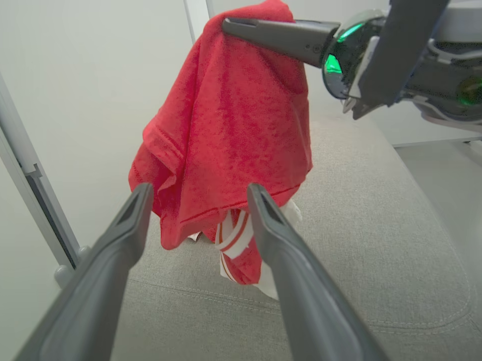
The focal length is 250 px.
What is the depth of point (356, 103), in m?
0.141
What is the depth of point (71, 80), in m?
0.663
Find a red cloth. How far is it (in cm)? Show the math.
Position in the image: (226, 134)
Edge pixels: (143, 141), (307, 105)
Span in pixels = √((307 - 143)² + (141 - 105)²) = 168 px
Actual span ≈ 12.9 cm
Depth = focal length · actual span / span in pixels = 250 · 12.9 / 168 = 19.2 cm
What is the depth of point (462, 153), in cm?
121.9
